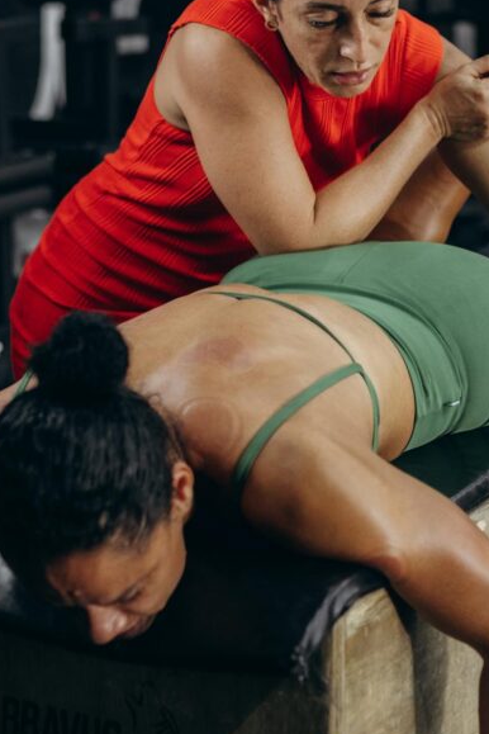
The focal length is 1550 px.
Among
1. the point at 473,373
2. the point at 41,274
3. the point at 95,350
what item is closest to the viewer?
the point at 95,350

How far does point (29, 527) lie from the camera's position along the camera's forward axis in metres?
1.29

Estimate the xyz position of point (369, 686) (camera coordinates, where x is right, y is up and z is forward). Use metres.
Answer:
(0.12, -0.30, 1.46)

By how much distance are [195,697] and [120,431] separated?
1.01ft

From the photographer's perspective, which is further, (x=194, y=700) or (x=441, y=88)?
(x=441, y=88)

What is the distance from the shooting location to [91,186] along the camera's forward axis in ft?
7.14

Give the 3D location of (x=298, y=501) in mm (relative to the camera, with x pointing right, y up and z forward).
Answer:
(50, -124, 1426)

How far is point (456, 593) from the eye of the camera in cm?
144

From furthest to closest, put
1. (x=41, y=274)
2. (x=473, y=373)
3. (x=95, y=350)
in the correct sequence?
1. (x=41, y=274)
2. (x=473, y=373)
3. (x=95, y=350)

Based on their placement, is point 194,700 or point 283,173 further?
point 283,173

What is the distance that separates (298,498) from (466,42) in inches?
276

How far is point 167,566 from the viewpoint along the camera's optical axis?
1379 millimetres

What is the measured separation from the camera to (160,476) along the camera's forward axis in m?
1.32

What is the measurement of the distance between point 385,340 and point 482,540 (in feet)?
1.08

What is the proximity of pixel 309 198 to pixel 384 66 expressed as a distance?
0.84ft

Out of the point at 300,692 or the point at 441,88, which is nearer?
the point at 300,692

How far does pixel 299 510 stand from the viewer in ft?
4.69

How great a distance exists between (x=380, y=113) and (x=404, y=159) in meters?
0.17

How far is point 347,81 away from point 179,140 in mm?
280

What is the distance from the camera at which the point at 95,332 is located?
132 centimetres

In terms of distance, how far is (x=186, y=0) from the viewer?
18.0 feet

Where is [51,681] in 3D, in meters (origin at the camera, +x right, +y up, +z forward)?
(-0.19, -0.31, 1.55)

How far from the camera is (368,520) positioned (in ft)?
4.64
